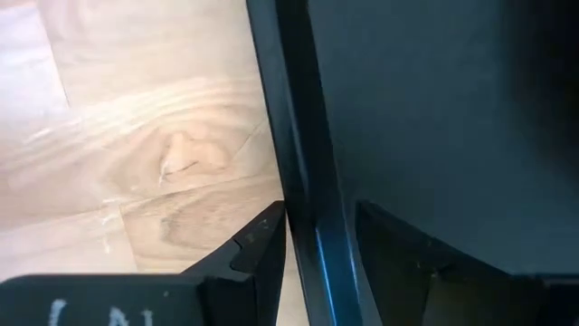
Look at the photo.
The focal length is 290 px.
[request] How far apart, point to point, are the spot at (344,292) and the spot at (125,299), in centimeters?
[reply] About 11 cm.
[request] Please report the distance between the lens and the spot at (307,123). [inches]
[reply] About 5 in.
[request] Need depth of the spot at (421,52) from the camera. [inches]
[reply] About 5 in.
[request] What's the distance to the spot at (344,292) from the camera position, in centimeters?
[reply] About 13 cm.
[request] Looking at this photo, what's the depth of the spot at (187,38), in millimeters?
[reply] About 124 mm.
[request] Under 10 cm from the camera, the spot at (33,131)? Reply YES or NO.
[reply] NO.
